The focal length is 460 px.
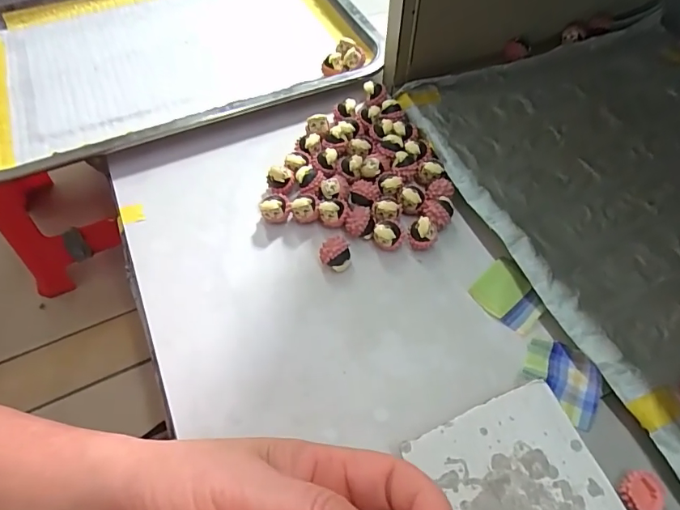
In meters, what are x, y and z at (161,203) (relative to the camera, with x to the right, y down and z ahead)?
(-0.132, -0.038, 0.337)

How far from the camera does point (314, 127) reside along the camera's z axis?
355 millimetres

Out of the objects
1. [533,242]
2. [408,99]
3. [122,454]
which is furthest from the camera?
[408,99]

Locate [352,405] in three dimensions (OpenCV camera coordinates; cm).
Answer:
(0.7, 8.1, 24.7)

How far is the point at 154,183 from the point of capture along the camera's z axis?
34.8 cm

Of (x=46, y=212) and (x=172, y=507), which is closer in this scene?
(x=172, y=507)

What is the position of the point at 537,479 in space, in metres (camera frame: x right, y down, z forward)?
(0.092, 0.105, 0.214)

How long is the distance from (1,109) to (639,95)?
552 millimetres

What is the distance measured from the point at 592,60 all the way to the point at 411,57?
0.172m

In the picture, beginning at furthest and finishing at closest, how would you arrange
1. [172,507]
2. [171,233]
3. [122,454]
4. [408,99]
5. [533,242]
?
1. [408,99]
2. [171,233]
3. [533,242]
4. [122,454]
5. [172,507]

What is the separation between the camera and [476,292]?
287mm

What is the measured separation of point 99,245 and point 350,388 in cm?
119.1

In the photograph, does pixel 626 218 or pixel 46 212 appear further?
pixel 46 212

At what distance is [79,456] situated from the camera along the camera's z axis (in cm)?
20.9

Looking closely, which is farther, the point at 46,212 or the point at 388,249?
the point at 46,212

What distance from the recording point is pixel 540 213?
1.012 ft

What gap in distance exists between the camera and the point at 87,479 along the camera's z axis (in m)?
0.198

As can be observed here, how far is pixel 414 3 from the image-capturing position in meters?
0.349

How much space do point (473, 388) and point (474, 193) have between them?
132 millimetres

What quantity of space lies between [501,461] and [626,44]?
1.330 feet

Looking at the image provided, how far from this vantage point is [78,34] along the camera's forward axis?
0.492m

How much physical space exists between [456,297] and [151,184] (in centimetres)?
23.7

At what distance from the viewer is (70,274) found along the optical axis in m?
1.271
